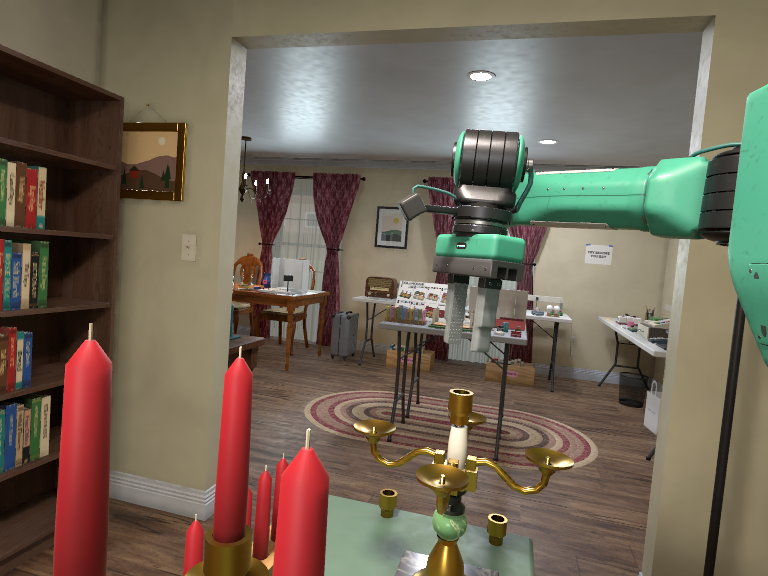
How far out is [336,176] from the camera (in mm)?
6350

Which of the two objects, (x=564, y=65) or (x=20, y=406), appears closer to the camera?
(x=20, y=406)

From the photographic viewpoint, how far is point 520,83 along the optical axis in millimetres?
3292

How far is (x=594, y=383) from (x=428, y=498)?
3706 millimetres

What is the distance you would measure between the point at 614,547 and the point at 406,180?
477.3cm

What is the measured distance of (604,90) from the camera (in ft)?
10.82

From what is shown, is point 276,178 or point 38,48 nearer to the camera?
point 38,48

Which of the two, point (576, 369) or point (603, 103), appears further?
point (576, 369)

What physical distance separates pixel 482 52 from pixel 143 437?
8.855 feet

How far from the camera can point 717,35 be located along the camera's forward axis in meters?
1.63

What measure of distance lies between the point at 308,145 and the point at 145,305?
3.87 m

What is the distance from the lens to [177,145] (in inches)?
85.51

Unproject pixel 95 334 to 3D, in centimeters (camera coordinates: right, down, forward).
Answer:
(-123.2, 19.9, 212.8)

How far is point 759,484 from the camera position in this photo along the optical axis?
165.0 cm

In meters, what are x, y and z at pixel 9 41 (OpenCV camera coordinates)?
(-1.420, -0.934, 1.888)

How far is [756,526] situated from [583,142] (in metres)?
3.74

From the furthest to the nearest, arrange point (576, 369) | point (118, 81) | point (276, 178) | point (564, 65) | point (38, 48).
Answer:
point (276, 178) → point (576, 369) → point (564, 65) → point (118, 81) → point (38, 48)

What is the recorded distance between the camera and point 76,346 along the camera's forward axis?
7.079ft

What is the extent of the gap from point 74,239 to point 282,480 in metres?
2.37

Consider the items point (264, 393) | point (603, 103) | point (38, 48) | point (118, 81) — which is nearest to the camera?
point (38, 48)

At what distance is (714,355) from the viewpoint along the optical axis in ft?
5.48

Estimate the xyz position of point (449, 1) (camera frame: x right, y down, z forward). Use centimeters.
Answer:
(24.4, -106.8, 185.8)

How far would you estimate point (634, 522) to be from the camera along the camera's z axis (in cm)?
250.0
